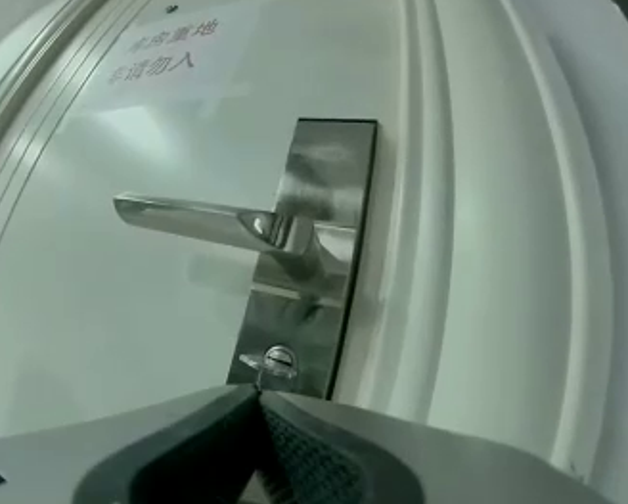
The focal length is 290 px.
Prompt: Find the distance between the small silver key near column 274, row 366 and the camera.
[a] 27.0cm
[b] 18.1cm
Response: b

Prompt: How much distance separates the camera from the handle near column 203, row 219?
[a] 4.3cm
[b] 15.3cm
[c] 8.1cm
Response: b

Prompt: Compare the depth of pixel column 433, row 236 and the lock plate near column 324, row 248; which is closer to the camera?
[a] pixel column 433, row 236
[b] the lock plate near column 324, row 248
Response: a

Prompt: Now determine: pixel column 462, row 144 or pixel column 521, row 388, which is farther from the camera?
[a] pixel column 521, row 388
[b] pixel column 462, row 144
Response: b

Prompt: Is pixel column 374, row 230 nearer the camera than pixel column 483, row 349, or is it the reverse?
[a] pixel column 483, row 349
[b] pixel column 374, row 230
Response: a

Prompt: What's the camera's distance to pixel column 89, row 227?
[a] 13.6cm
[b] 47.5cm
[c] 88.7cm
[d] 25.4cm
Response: d

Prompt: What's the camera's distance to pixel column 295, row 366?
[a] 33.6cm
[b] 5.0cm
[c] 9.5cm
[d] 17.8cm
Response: d

